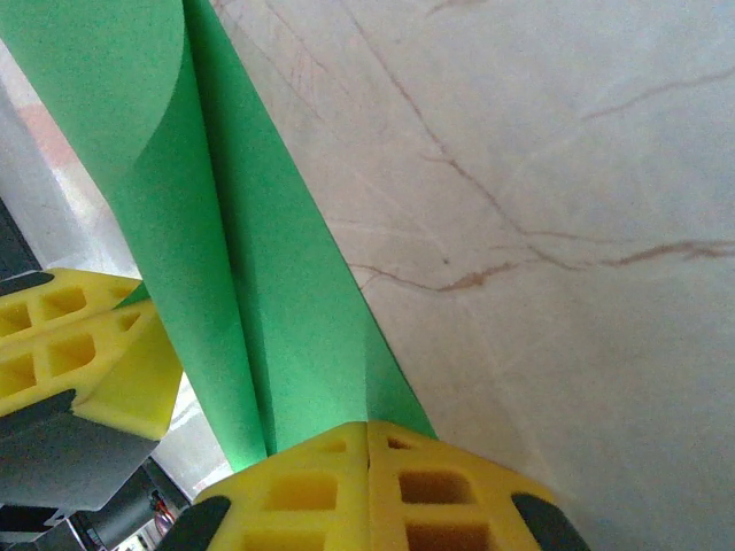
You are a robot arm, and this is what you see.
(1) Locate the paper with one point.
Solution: (231, 254)
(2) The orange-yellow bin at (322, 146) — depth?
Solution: I'd need a view that shows the orange-yellow bin, and this one doesn't.
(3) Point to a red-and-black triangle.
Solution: I don't see the red-and-black triangle anywhere in the frame.
